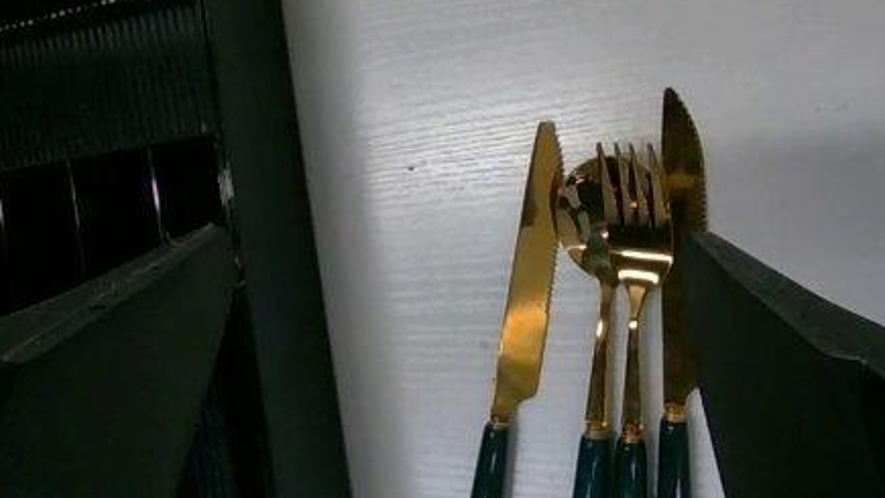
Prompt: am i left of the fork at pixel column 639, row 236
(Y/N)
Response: Y.

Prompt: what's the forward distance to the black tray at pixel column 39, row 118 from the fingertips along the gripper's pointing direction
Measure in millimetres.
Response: Around 164 millimetres to go.

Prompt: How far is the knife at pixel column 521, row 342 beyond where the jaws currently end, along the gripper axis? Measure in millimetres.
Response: The knife at pixel column 521, row 342 is 56 millimetres ahead.

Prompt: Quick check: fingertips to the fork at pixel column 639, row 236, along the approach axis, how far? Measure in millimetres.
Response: That'd be 72 millimetres.

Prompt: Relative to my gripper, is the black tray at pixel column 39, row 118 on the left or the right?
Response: It's left for the black tray at pixel column 39, row 118.

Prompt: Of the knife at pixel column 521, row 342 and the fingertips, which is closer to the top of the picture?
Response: The fingertips are closer to the top edge than the knife at pixel column 521, row 342.

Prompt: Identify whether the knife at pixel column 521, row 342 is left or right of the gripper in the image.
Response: Easy: right.

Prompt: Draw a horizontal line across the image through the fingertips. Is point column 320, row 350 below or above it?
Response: Point column 320, row 350 appears below the fingertips in the image.

